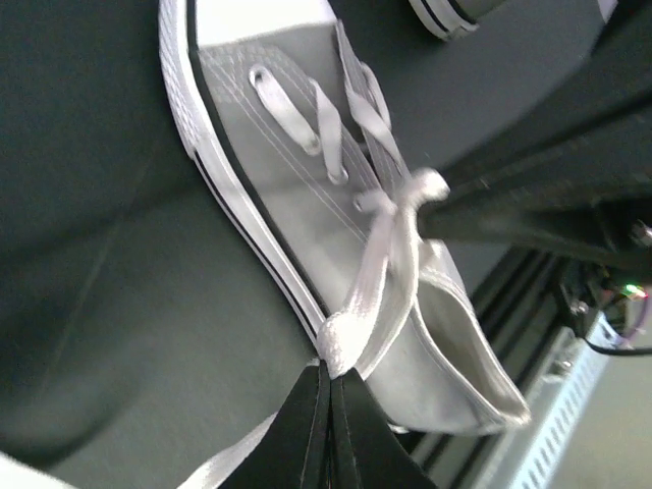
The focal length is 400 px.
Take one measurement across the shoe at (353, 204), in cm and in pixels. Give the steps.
Physical size ≈ 7.5 cm
Opposite edges: (264, 263), (406, 170)
Size in pixels = √((406 − 264)² + (263 − 170)²) = 170 px
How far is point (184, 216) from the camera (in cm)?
17.3
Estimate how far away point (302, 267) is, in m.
0.173
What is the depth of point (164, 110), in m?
0.172
